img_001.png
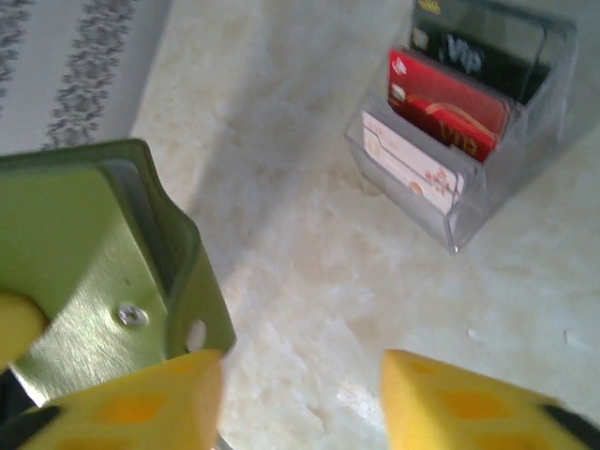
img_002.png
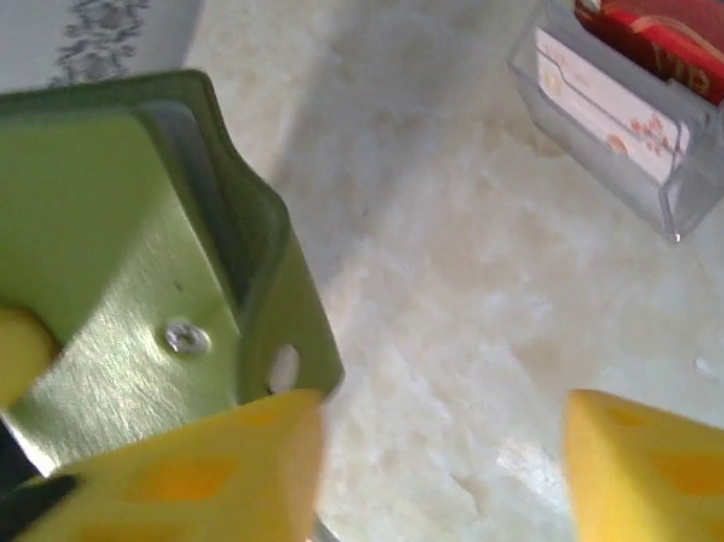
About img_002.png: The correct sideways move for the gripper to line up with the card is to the right.
